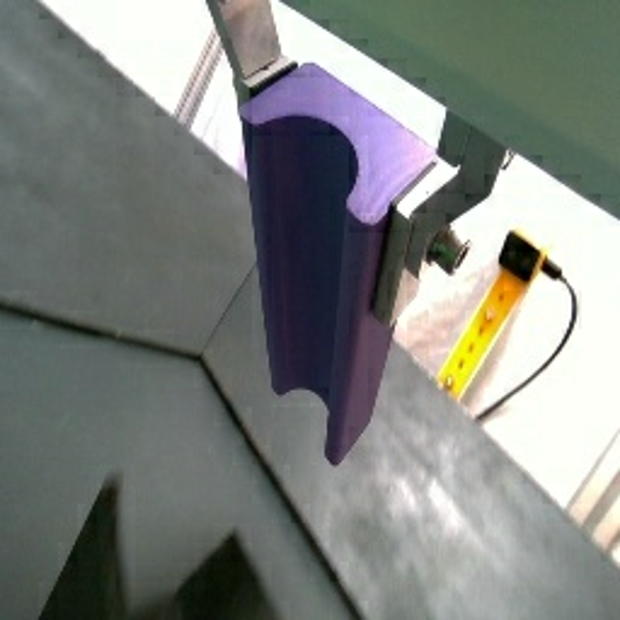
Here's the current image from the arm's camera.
> Who is nearer to the camera, the surface at (420, 391) or the surface at (192, 463)?
The surface at (192, 463) is closer.
> How much distance separates the camera from the surface at (47, 541)? Give it in centimetres.
Estimated at 19.3cm.
> At what distance from the camera does the surface at (357, 27) appear? Give it in centimetres.
Estimated at 8.0cm.
> Depth estimate for the surface at (93, 517), please. Give it in centimetres.
The surface at (93, 517) sits about 14.0cm away.
